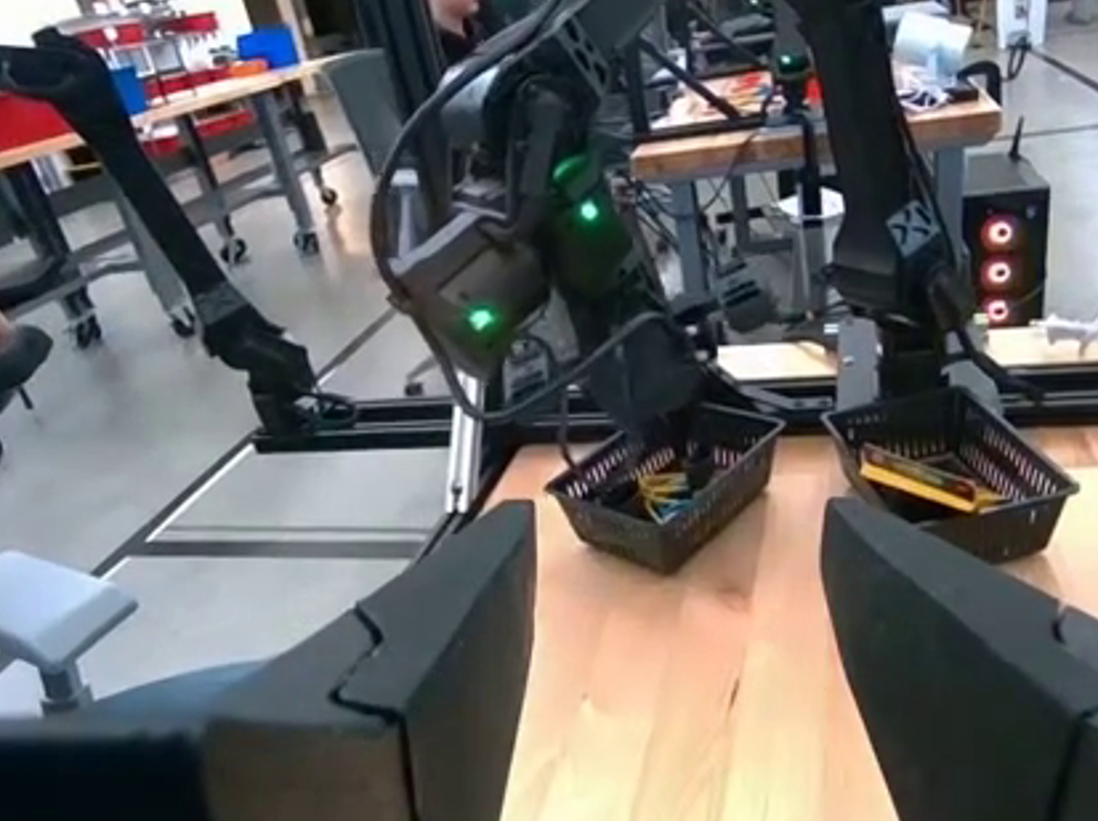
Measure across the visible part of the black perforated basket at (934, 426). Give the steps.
True size ≈ 16.9 cm
Edge pixels: (850, 409), (1057, 523)
Size in pixels = √((1057 − 850)² + (523 − 409)²) = 236 px
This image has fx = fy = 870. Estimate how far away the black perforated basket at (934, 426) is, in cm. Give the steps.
Depth = focal length × true size ÷ size in pixels = 870 × 16.9 ÷ 236 = 62.3 cm
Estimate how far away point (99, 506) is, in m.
2.674
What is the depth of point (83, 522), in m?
2.600
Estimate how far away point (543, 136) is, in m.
0.432
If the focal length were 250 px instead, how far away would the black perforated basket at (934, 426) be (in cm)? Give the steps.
Depth = focal length × true size ÷ size in pixels = 250 × 16.9 ÷ 236 = 17.9 cm
